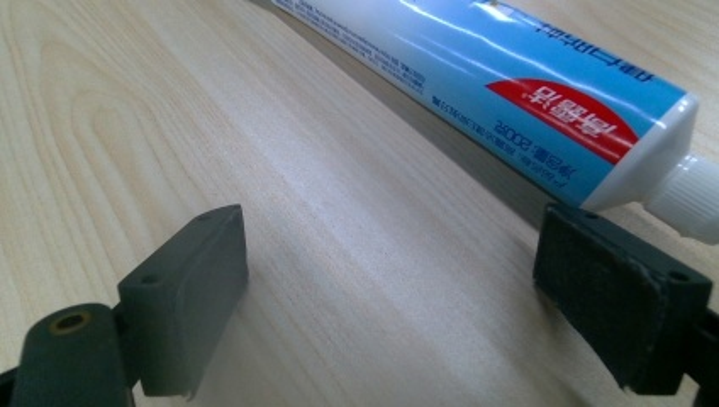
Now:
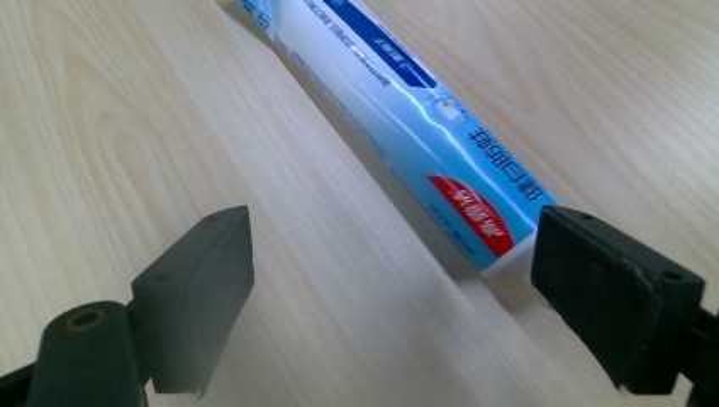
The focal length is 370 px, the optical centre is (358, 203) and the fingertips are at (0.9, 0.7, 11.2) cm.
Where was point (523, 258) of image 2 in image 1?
[652, 159]
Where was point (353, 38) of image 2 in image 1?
out of view
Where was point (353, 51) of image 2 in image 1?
out of view
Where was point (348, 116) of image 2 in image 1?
[370, 49]
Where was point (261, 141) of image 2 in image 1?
[269, 99]
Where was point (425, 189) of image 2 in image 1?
[486, 104]
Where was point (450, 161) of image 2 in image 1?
[517, 60]
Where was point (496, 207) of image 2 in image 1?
[596, 97]
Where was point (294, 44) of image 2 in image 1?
out of view
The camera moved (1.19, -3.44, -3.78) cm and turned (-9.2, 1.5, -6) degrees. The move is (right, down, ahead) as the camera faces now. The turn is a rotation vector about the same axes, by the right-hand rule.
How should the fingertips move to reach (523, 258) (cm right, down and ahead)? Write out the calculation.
Match in image 1: (652, 159)
Lens distortion: small
With the camera's turn undone = (652, 159) rotated by (9.2, -1.5, 6) degrees = (650, 130)
Parallax in y = 130 - 258 = -128 px
Pixels from centre = 130 - 203 = -73 px
Depth = (focal length × move down - pixels from centre × move ahead) / parallax = (370 × (-3.44) - (-73) × (-3.78)) / (-128) = (-1272.8 - 275.94) / (-128) = -1548.74 / (-128) = 12.1 cm
Right of the camera = (x - centre x) × depth / focal length = (523 - 358) × 12.1 / 370 = 5.4 cm
Down from the camera = (y - centre y) × depth / focal length = (258 - 203) × 12.1 / 370 = 1.8 cm
Offset = (right, down, depth) - fingertips = (5.4, 1.8, 12.1) - (0.9, 0.7, 11.2) = (4.5, 1.1, 0.9) cm
Would the fingertips close on that exact spot? maybe
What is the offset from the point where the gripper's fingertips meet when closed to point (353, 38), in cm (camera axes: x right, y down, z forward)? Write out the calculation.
Match in image 1: out of view, so can't triangulate
Depth by eye ≈ 15.1 cm
Right of the camera = (x - centre x) × depth / focal length = (353 - 358) × 15.1 / 370 = -0.2 cm
Down from the camera = (y - centre y) × depth / focal length = (38 - 203) × 15.1 / 370 = -6.7 cm
Offset = (right, down, depth) - fingertips = (-0.2, -6.7, 15.1) - (0.9, 0.7, 11.2) = (-1.1, -7.4, 3.9) cm
Would the fingertips close on that exact spot? no
